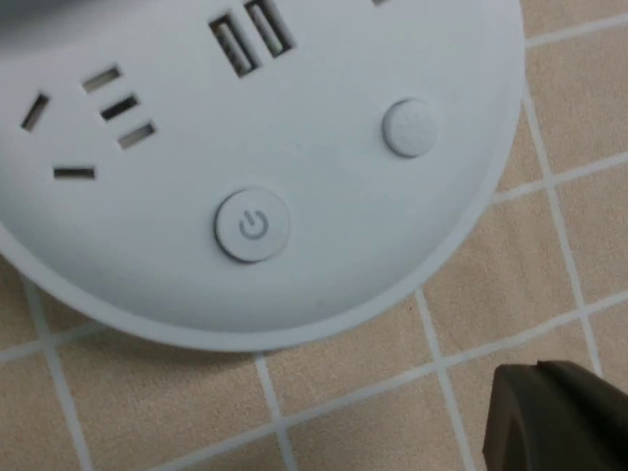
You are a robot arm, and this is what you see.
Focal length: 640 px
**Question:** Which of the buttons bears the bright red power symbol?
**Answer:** The power symbol visible on one of the buttons is grey rather than bright red.

**Question:** Between the spot at 327,199 and pixel 115,232, how far is it?
**Answer:** In the real scene, pixel 115,232 and the spot at 327,199 are separated by 4.4 cm, point to point.

**Question:** Is pixel 551,415 more in the foreground than pixel 45,409? Return a boolean.
**Answer:** true

**Question:** Would you say pixel 442,378 or pixel 234,268 is farther from the camera?
**Answer:** Comparing how far pixel 442,378 and pixel 234,268 are from the camera, the farther is pixel 442,378.

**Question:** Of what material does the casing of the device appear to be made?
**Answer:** Smooth, matte plastic

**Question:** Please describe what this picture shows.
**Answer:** The picture shows a close view of part of a pale, rounded device with slots, a power button and another round button, resting on a beige tiled surface with light grout lines, with a dark object at the lower right edge.

**Question:** How far is the round button at 253,226 from me, looking through this camera?
**Answer:** In camera coordinates, the round button at 253,226 has a depth of 13.0 cm.

